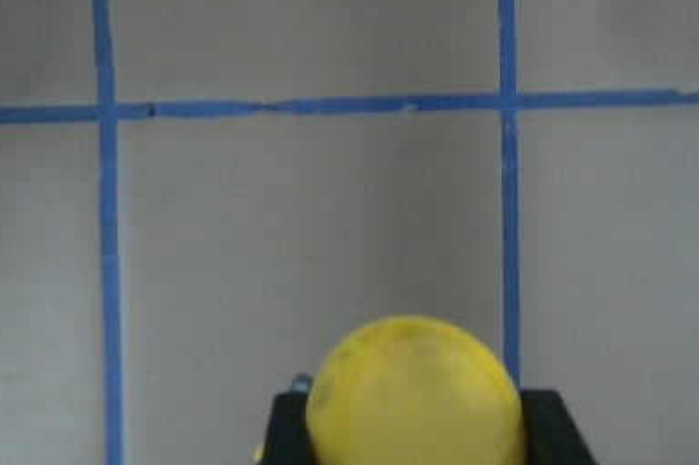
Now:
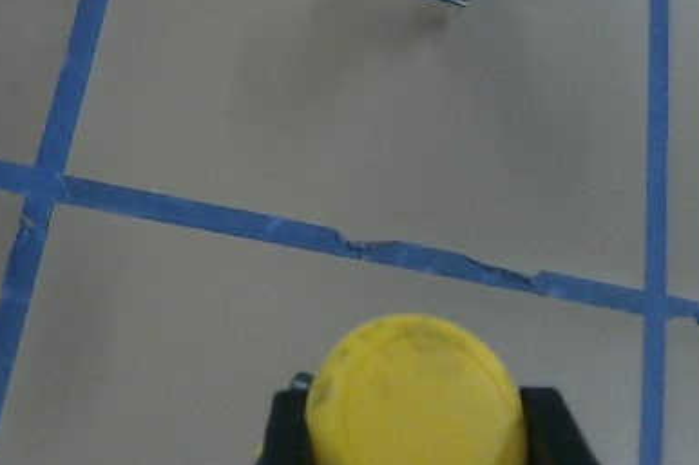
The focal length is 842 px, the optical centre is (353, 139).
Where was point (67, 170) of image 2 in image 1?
[518, 90]
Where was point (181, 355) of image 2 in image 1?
[604, 178]
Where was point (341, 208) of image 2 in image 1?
[677, 75]
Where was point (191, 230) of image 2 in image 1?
[593, 108]
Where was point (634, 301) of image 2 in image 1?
out of view
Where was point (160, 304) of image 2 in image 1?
[586, 153]
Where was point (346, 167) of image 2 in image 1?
[676, 48]
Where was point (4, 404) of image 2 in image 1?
[520, 221]
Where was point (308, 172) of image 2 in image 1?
[654, 57]
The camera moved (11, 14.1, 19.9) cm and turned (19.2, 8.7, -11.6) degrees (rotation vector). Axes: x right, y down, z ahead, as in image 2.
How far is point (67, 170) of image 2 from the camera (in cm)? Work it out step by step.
In image 1: (518, 90)
Lens distortion: small
With the camera's turn undone = (518, 90) rotated by (-19.2, -8.7, 11.6) degrees = (369, 398)
Shift in x = 369 - 67 = 302 px
Pixels from centre = 369 - 353 = 16 px
Depth = (focal length · move right - pixels from centre · move ahead) / shift = (842 · 11 - 16 · 19.9) / 302 = (9262 - 318.4) / 302 = 8943.6 / 302 = 29.6 cm
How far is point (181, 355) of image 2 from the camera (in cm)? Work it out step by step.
In image 1: (604, 178)
Lens distortion: small
With the camera's turn undone = (604, 178) rotated by (-19.2, -8.7, 11.6) degrees = (441, 510)
Shift in x = 441 - 181 = 260 px
Pixels from centre = 441 - 353 = 88 px
Depth = (focal length · move right - pixels from centre · move ahead) / shift = (842 · 11 - 88 · 19.9) / 260 = (9262 - 1751.2) / 260 = 7510.8 / 260 = 28.9 cm
